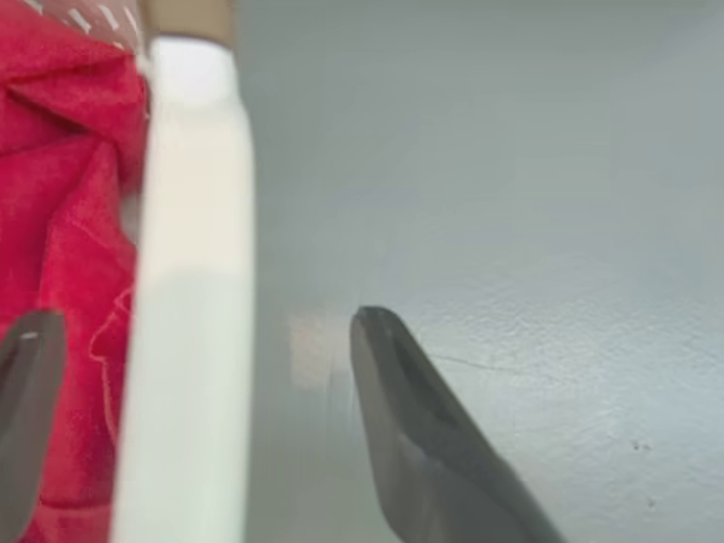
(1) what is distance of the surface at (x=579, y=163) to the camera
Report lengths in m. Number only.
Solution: 0.213
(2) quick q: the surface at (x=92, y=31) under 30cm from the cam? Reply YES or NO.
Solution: YES.
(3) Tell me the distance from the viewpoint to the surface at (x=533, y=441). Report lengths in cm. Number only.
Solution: 20.3
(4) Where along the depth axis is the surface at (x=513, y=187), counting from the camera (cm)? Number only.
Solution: 21.2
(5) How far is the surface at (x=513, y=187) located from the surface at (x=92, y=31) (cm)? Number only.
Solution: 12.2
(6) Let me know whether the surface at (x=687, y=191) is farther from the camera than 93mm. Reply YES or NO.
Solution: YES.
